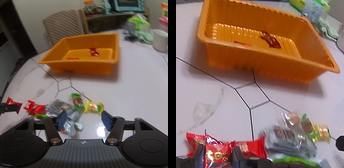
Looking at this photo, what's the depth of the small red wrapped candy at (218,152)? Tell me briefly.
=> 0.135 meters or so.
If I'm looking through this camera, how far away is point (227,146)? Tell me briefly.
=> Looks like 0.142 meters.
Camera distance of point (268,1)? Answer in a sentence.
=> The depth is 0.703 meters.
Depth order question: does point (264,91) come after point (302,6) going away from the camera? Return a boolean.
=> False
What is the direct line distance between the small red wrapped candy at (218,152) and point (290,72)? Tell me briefly.
=> About 0.258 meters.
